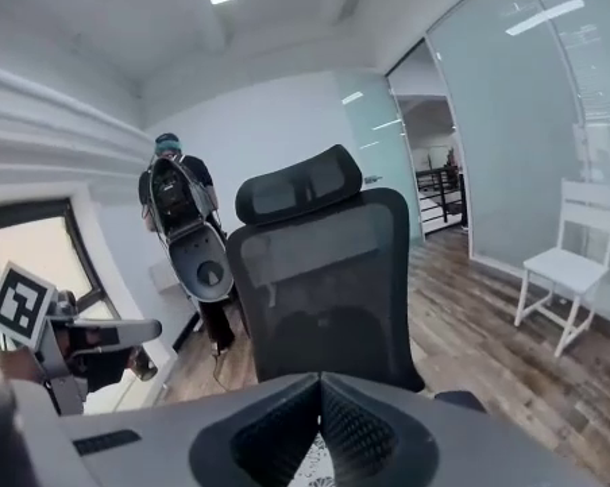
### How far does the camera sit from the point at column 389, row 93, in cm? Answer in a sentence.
The range from the camera to the point at column 389, row 93 is 220.3 cm.

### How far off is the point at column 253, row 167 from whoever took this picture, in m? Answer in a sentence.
From the lens, the point at column 253, row 167 is about 2.191 m away.

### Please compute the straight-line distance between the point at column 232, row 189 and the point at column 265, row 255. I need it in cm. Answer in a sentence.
The distance of the point at column 232, row 189 from the point at column 265, row 255 is about 189.6 cm.

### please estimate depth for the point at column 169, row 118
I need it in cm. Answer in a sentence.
The point at column 169, row 118 lies at roughly 203.7 cm from the camera.

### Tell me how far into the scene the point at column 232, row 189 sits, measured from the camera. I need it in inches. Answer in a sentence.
The point at column 232, row 189 lies at roughly 86.8 in from the camera.

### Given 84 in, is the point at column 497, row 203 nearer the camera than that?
yep

